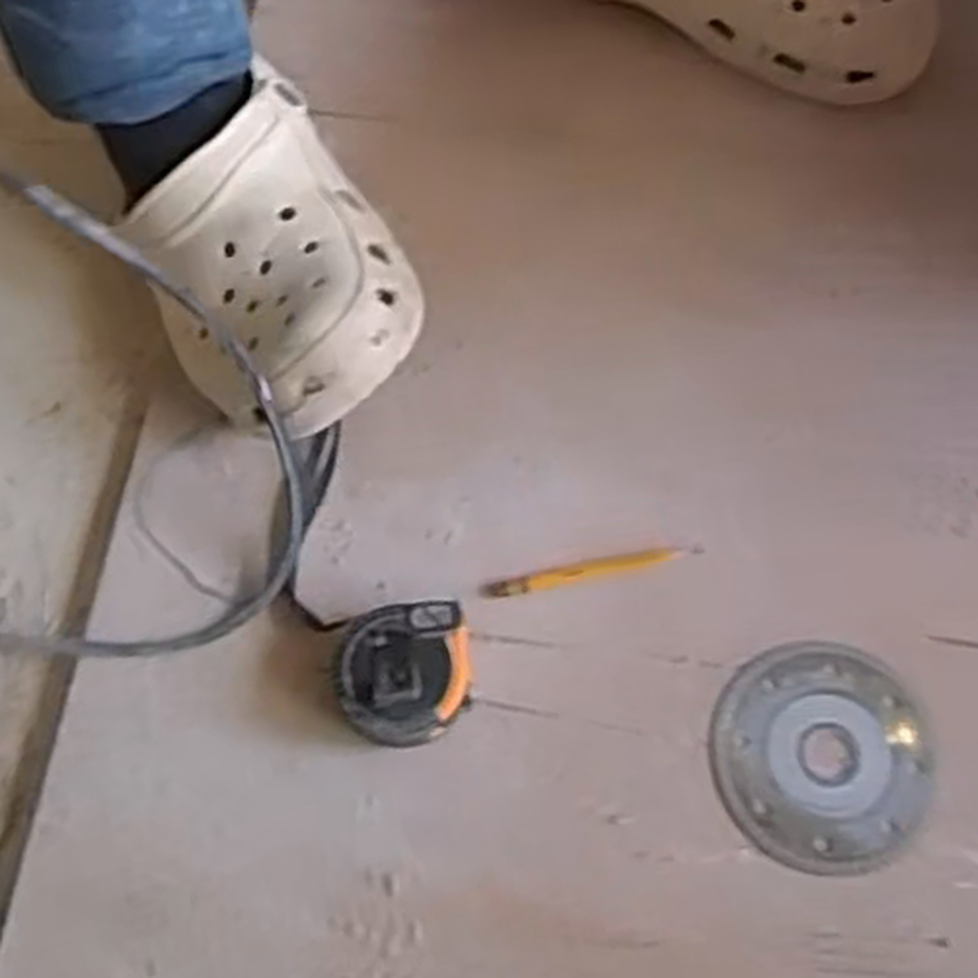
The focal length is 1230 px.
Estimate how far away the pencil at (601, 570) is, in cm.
57.9
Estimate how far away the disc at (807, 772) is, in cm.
54.2
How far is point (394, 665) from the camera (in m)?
0.528
